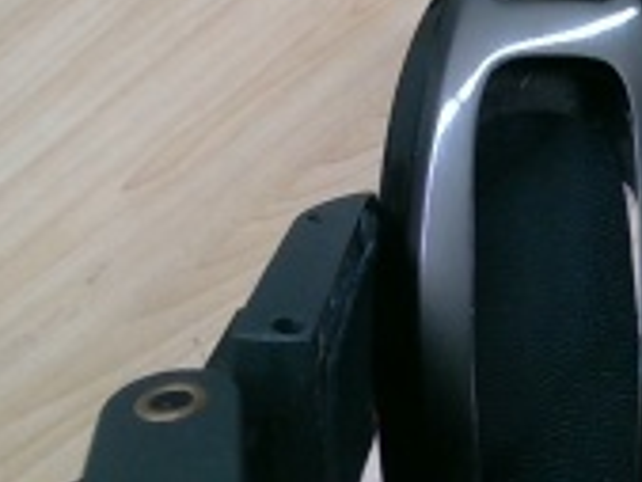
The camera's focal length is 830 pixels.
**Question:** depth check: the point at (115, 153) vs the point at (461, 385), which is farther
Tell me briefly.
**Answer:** I think the point at (115, 153).

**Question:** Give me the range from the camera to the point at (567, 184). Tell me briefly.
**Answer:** That's 0.093 m.

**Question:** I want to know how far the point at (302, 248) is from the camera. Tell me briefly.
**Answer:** I'd say 0.092 m.

